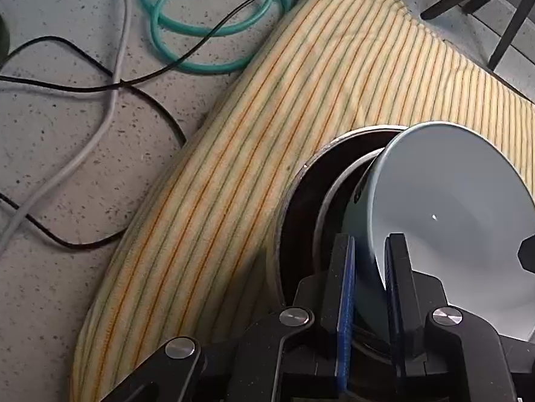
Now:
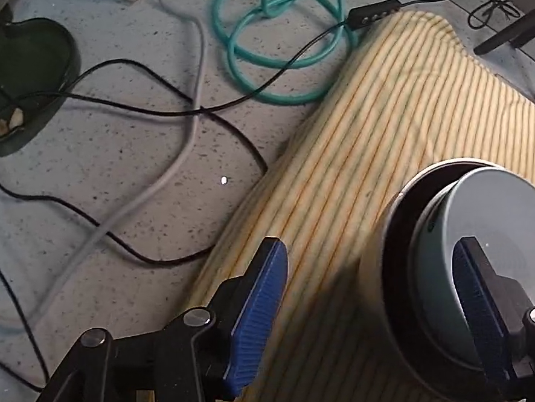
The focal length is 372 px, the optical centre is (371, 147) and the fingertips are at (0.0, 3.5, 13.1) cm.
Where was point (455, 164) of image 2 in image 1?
[375, 132]
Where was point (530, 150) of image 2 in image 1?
[477, 119]
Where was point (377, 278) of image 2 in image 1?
[276, 261]
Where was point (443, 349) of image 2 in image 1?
[360, 341]
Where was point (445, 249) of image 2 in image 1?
[370, 225]
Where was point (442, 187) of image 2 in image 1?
[360, 156]
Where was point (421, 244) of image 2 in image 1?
[345, 218]
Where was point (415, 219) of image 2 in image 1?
[325, 192]
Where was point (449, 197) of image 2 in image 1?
[377, 167]
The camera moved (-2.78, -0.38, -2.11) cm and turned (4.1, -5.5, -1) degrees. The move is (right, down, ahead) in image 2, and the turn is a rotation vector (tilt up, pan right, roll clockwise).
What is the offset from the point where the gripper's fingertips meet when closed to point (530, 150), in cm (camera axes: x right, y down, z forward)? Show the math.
In image 1: (477, 119)
Lens distortion: too large to triangulate
Depth by eye ≈ 34.6 cm
Right of the camera ≈ 15.9 cm
Down from the camera ≈ 0.3 cm
Offset = (right, down, depth) − fingertips = (15.9, 0.3, 34.6) − (0.0, 3.5, 13.1) = (15.9, -3.2, 21.5) cm
Between the fingers? no
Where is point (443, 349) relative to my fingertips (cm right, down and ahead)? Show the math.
In image 1: (360, 341)
Lens distortion: too large to triangulate
Depth by eye ≈ 15.2 cm
Right of the camera ≈ 3.4 cm
Down from the camera ≈ 9.4 cm
Offset = (right, down, depth) − fingertips = (3.4, 9.4, 15.2) − (0.0, 3.5, 13.1) = (3.4, 5.9, 2.1) cm
Between the fingers? no
